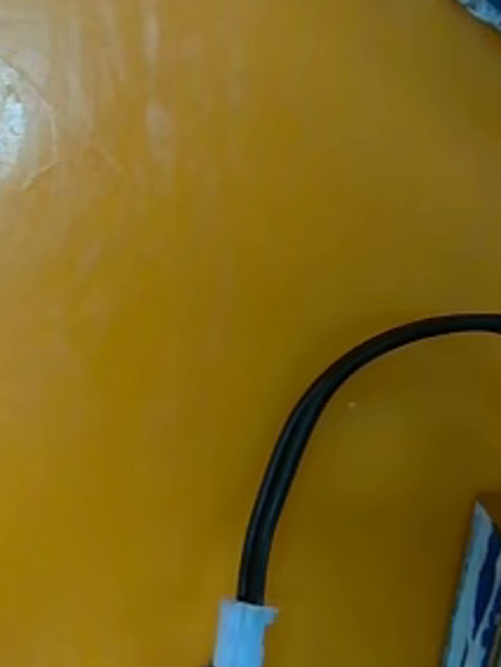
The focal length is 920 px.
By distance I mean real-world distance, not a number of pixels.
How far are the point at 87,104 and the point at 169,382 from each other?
0.03 m

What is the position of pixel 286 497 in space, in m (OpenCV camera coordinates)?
(0.004, 0.020, 0.111)

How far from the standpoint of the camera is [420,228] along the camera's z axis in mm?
108

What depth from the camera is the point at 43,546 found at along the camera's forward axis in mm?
108

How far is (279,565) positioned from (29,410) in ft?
0.12

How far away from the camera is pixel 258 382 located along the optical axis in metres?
0.11

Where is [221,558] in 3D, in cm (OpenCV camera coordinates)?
(-0.3, 2.8, 11.1)

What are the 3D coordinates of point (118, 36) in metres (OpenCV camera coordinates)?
(-0.014, -0.031, 0.101)

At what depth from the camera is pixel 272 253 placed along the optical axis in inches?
4.19

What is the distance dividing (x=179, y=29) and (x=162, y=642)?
71mm

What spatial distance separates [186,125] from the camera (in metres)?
0.10

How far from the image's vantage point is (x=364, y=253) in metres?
0.11

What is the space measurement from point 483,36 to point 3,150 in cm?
5.2

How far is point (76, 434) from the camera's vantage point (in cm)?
10.7

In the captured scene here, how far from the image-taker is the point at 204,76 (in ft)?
0.34

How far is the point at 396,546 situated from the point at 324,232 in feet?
0.13

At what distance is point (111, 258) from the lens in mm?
104
